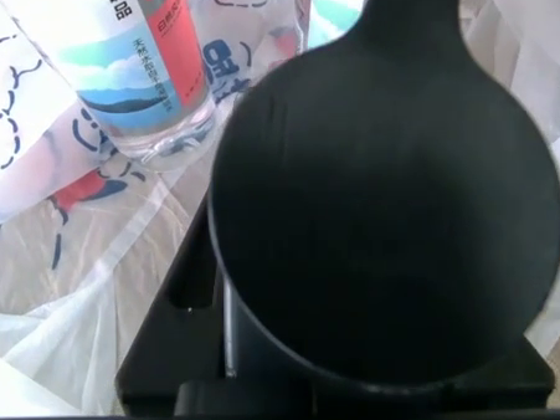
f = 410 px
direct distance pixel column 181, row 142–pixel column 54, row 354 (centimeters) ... 11.6
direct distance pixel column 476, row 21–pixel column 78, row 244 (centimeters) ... 25.1
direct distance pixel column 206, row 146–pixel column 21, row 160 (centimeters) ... 8.9
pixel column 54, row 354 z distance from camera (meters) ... 0.182
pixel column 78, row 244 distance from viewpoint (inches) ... 7.9
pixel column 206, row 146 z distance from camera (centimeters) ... 22.1
